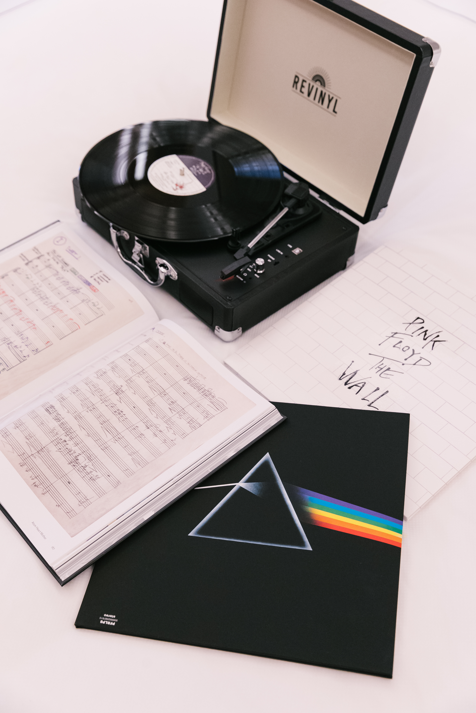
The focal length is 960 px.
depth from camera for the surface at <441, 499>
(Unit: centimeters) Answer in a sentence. The estimated depth of the surface at <441, 499> from the camera is 120.6 centimeters.
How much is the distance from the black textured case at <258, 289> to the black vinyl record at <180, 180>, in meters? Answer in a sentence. Going straight from the black textured case at <258, 289> to the black vinyl record at <180, 180> covers 0.219 meters.
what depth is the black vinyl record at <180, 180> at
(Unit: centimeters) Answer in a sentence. The range from the camera to the black vinyl record at <180, 180> is 142.0 centimeters.
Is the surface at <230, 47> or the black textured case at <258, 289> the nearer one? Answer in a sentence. When the surface at <230, 47> and the black textured case at <258, 289> are compared by distance to the camera, the closer is the black textured case at <258, 289>.
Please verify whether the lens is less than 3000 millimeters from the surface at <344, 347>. Yes
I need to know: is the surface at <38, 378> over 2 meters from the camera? No
